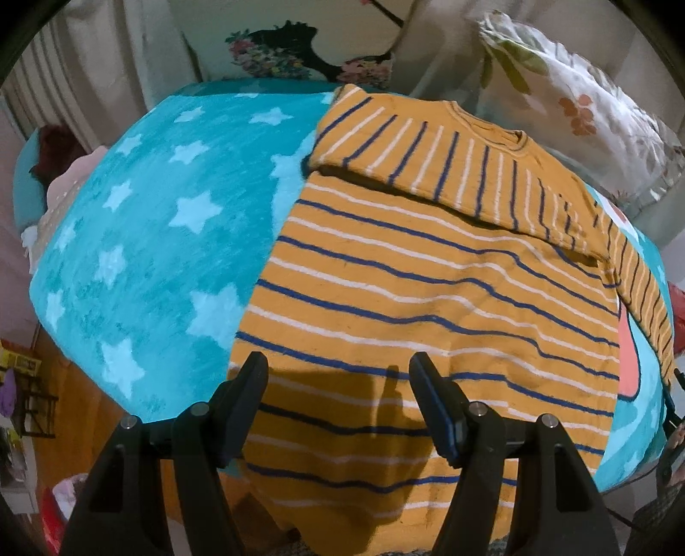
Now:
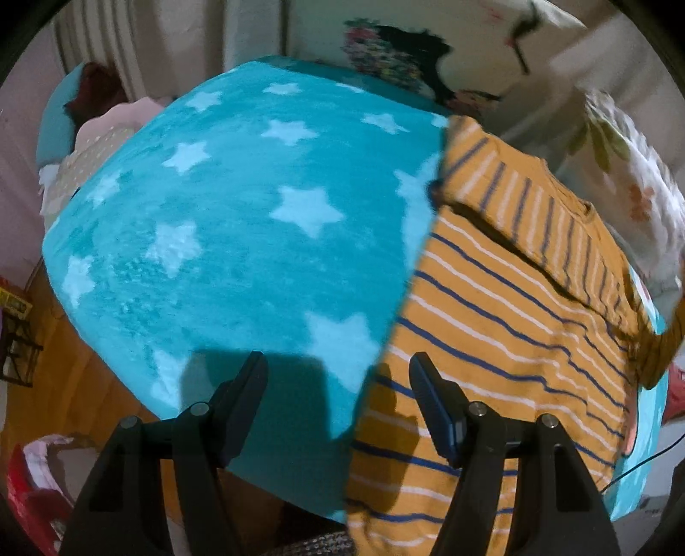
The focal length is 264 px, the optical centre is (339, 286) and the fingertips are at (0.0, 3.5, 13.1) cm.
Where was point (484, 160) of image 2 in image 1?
[365, 118]
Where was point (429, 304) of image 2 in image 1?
[287, 262]
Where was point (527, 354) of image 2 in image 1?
[419, 294]
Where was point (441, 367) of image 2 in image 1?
[303, 318]
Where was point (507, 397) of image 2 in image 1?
[387, 342]
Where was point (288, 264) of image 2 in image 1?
[180, 258]
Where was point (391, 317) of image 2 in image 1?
[255, 281]
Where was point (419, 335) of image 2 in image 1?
[277, 292]
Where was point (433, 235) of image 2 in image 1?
[298, 200]
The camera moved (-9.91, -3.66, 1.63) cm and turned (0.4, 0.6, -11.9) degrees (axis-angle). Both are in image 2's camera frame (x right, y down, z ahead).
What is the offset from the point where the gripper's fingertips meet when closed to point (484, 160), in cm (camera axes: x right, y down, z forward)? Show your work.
Same point in image 1: (365, 118)
Lens distortion: too large to triangulate
Depth by eye ≈ 23.9 cm
Right of the camera ≈ 16.3 cm
Down from the camera ≈ -14.1 cm
From the fingertips = (right, down, depth) - fingertips = (16.3, -14.1, 23.9) - (0.0, 3.5, 13.1) = (16.3, -17.6, 10.8) cm
Between the fingers? no
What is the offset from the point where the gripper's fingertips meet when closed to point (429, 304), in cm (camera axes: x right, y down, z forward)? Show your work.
Same point in image 1: (287, 262)
Lens distortion: small
With the camera's turn undone = (287, 262) rotated by (-0.4, -0.6, 11.9) degrees = (290, 253)
Disparity in x = 290 - 429 = -139 px
Pixels from centre = 290 - 339 = -49 px
Depth = (focal length · move right - pixels from centre · move ahead) / disparity = (264 · (-9.91) - (-49) · 1.63) / (-139) = (-2616.24 - (-79.87)) / (-139) = -2536.37 / (-139) = 18.2 cm
Right of the camera ≈ 6.5 cm
Down from the camera ≈ 1.3 cm
From the fingertips = (right, down, depth) - fingertips = (6.5, 1.3, 18.2) - (0.0, 3.5, 13.1) = (6.5, -2.2, 5.1) cm
Between the fingers? no
